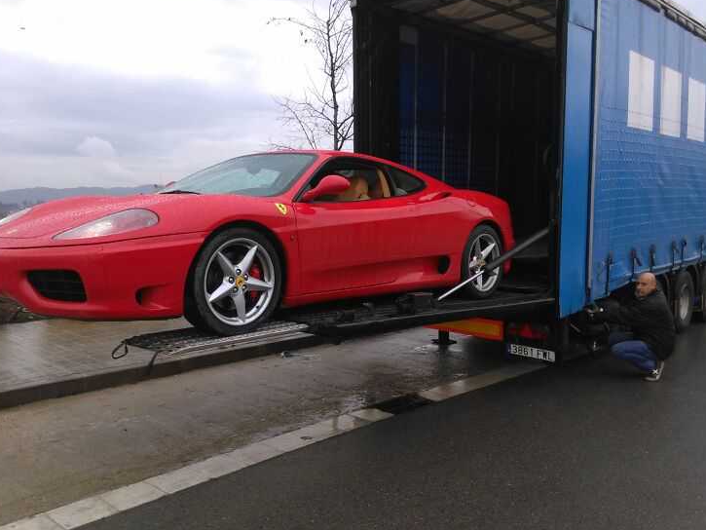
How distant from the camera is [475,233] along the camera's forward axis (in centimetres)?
561

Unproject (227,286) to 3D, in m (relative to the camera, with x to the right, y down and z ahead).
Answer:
(-0.74, 0.13, 3.86)

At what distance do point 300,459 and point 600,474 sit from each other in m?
1.89

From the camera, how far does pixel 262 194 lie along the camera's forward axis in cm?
436

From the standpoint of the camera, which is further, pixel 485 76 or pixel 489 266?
pixel 485 76

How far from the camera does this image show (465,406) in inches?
219

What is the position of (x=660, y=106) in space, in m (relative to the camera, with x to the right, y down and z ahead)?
(3.27, -1.68, 7.02)

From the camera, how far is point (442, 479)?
4.03m

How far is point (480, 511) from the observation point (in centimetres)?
358

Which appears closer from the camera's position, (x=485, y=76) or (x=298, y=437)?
(x=298, y=437)

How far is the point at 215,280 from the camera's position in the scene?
3894 millimetres

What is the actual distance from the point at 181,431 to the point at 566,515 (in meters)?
2.81

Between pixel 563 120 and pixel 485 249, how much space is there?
1.24 meters

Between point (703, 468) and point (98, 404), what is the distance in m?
4.57

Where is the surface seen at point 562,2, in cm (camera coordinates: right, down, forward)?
(168, -210, 525)

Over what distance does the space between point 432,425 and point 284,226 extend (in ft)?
6.71

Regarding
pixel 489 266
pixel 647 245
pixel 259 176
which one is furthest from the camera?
pixel 647 245

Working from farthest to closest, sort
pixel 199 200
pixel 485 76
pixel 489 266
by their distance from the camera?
pixel 485 76, pixel 489 266, pixel 199 200

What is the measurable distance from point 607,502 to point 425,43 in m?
5.34

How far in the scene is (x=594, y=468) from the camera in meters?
4.18

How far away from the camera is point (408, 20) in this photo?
709 cm

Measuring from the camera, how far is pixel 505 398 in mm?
5797
